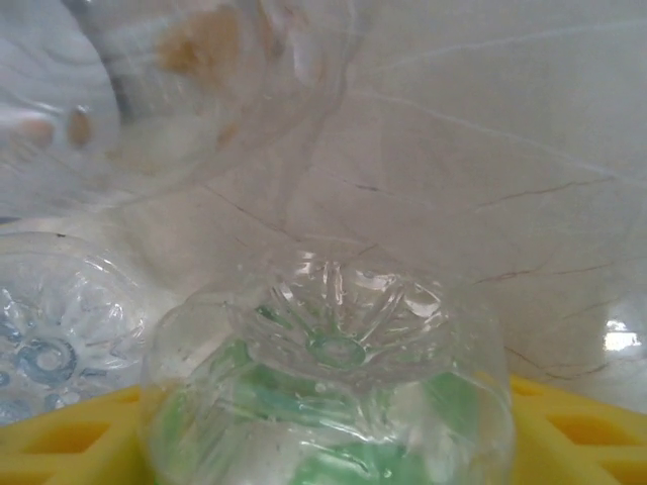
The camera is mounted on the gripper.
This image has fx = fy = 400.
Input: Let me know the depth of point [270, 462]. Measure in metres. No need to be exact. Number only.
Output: 0.06
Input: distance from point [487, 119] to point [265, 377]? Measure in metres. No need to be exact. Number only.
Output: 0.06
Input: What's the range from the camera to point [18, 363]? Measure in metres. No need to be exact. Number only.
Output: 0.15
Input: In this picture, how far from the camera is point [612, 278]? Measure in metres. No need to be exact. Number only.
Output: 0.08
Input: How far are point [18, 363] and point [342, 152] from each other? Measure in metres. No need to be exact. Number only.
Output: 0.15
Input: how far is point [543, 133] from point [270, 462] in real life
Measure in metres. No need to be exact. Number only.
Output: 0.08
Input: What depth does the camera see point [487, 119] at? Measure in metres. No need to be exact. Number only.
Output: 0.08
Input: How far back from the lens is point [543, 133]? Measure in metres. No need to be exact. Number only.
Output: 0.07
